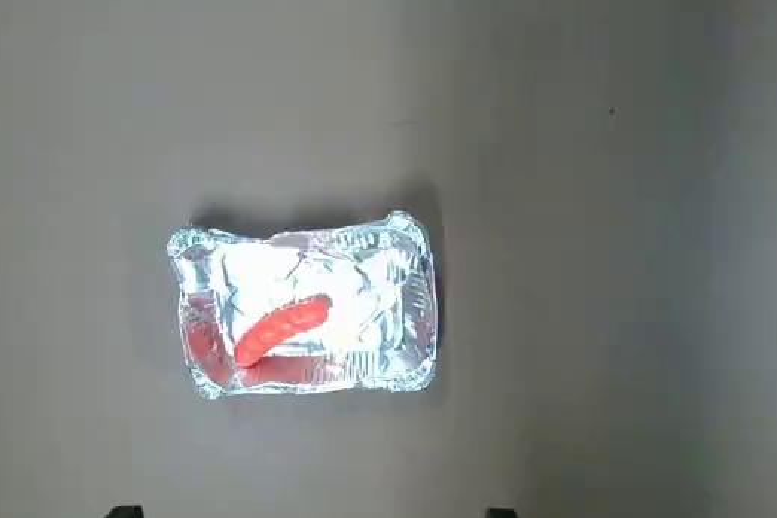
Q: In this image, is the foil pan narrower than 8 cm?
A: No.
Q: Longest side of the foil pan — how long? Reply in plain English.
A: I'd guess 22.8 cm.
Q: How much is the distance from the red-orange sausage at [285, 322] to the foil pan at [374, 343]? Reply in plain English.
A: About 8.5 cm.
